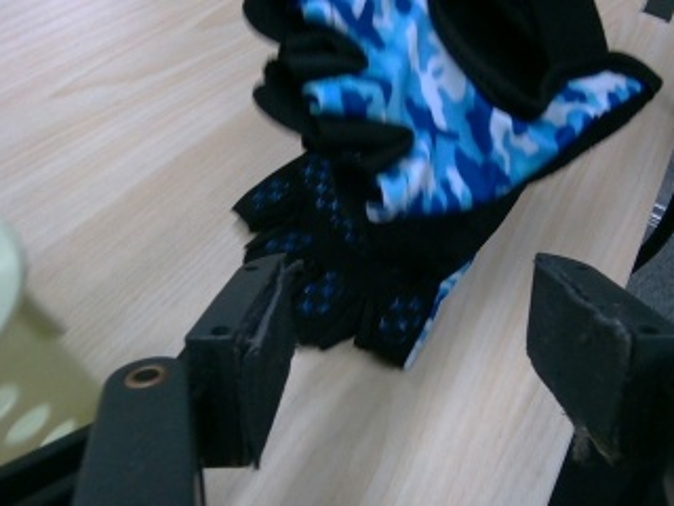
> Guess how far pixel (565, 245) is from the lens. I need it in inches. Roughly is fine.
Approx. 8 in
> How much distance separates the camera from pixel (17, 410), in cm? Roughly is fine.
Approx. 10 cm
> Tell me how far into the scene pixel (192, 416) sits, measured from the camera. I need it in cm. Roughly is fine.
Approx. 6 cm
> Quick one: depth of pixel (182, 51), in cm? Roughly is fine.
Approx. 25 cm
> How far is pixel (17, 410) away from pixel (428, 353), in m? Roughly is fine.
Approx. 0.12 m
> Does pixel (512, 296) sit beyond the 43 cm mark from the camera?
Nope
